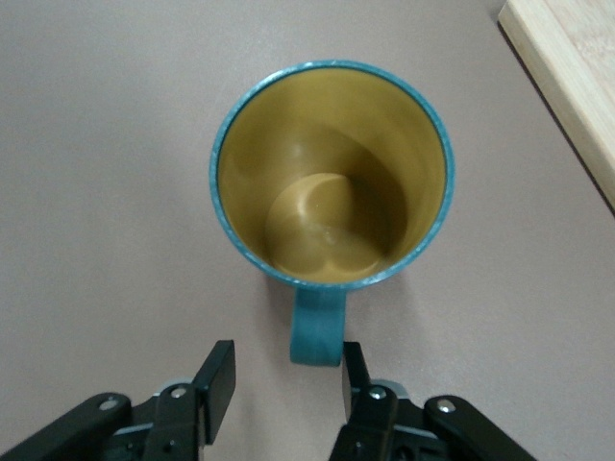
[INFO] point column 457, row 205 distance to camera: 0.220 m
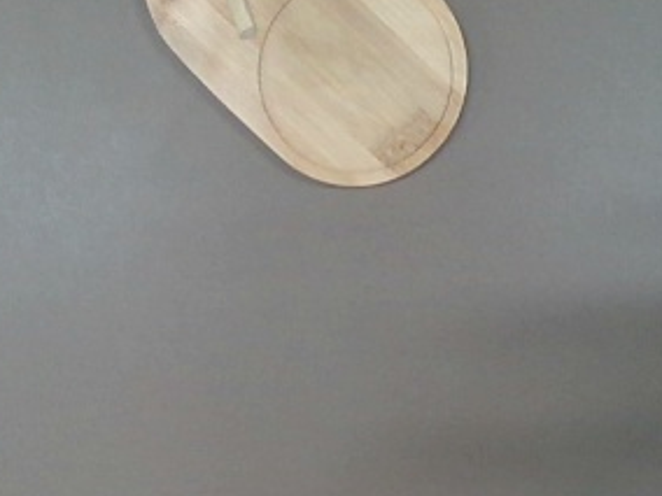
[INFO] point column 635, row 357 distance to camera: 0.596 m
